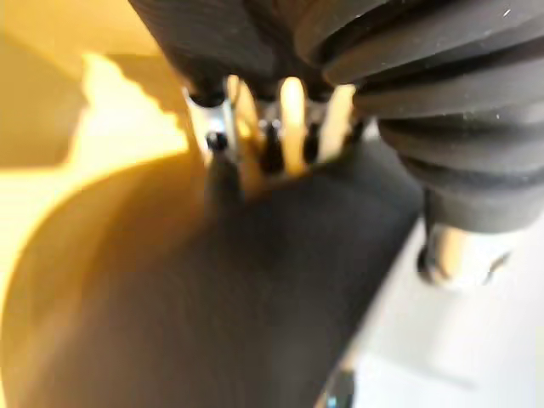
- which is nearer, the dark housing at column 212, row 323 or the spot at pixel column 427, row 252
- The dark housing at column 212, row 323 is the nearer one.
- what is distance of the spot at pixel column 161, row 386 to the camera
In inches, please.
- It's about 2.3in away.
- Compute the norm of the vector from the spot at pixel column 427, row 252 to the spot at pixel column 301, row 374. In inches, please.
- It's about 3.5in.
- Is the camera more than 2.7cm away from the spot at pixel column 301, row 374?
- Yes.
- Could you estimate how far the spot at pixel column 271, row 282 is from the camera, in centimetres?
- The spot at pixel column 271, row 282 sits about 8.1cm away.
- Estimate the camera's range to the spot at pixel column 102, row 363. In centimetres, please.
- Close to 5.8cm.
